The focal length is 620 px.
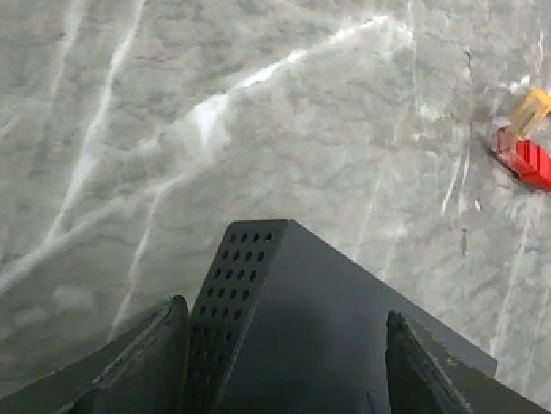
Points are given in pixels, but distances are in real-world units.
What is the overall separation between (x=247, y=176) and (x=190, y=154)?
0.059 feet

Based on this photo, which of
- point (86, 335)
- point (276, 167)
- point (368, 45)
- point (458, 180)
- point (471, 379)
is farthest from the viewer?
point (458, 180)

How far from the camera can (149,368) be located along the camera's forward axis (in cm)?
11.4

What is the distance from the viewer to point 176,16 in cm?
16.0

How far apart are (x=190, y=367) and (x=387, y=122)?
0.107m

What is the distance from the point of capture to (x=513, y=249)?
0.250m

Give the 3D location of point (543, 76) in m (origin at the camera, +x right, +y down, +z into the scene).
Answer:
(0.119, -0.058, 0.272)

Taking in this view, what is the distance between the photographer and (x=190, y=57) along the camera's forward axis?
0.530ft

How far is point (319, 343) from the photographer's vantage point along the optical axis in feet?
0.487

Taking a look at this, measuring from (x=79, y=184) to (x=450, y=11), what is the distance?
15.6 centimetres

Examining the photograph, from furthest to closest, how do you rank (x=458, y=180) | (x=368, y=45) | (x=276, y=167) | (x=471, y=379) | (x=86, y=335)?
(x=458, y=180) > (x=368, y=45) > (x=276, y=167) > (x=86, y=335) > (x=471, y=379)

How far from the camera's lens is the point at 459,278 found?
0.227 metres

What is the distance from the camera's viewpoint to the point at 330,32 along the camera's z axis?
0.631 ft

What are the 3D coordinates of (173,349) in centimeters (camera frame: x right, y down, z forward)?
(-2.2, 3.0, 13.2)

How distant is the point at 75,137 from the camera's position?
0.142 metres

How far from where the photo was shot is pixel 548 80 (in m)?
0.274

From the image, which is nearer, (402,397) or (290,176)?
(402,397)

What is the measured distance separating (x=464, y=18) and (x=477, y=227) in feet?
0.262

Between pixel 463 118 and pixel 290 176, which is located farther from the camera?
pixel 463 118

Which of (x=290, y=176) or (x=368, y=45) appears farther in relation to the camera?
(x=368, y=45)

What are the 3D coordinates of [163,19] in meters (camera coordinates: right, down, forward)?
(-0.027, -0.046, 0.158)

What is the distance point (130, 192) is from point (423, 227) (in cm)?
10.9

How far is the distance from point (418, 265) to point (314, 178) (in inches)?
2.17
